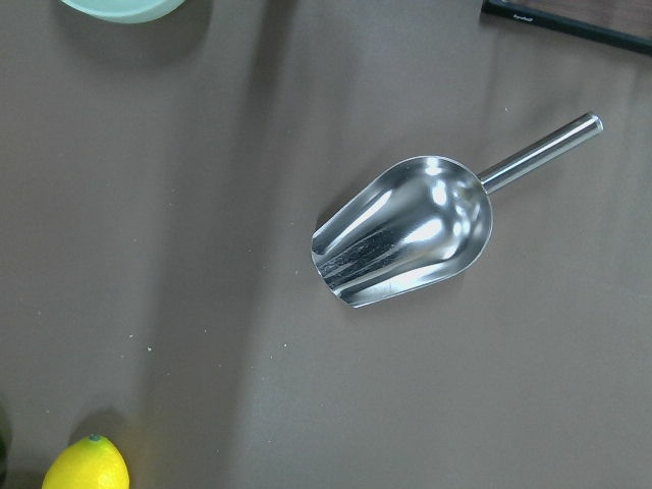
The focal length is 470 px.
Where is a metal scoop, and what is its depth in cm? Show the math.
Pixel: (418, 226)
Edges: (446, 158), (478, 255)
Apparent size = sqrt((478 - 446)**2 + (255 - 158)**2) = 102 px
True size ~ 8.0 cm
Depth = focal length * true size / apparent size = 470 * 8.0 / 102 = 36.9 cm
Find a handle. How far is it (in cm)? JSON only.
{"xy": [587, 126], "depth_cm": 34.3}
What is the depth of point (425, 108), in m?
0.397
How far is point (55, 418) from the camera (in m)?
0.412
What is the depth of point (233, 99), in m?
0.397
